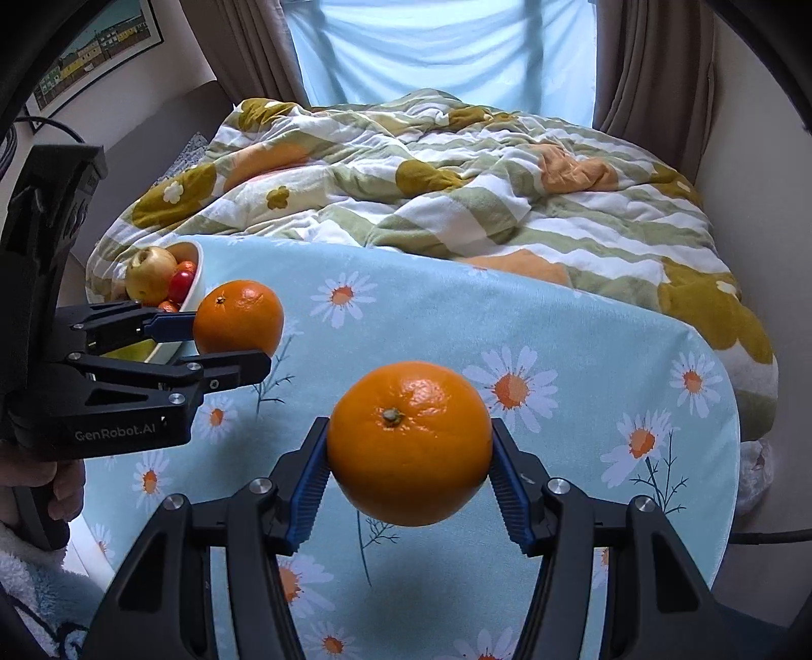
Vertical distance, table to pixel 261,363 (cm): 5.9
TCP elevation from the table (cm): 5.4
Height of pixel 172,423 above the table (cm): 10.7
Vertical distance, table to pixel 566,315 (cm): 0.0
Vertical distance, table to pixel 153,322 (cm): 9.0
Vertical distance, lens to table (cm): 18.3
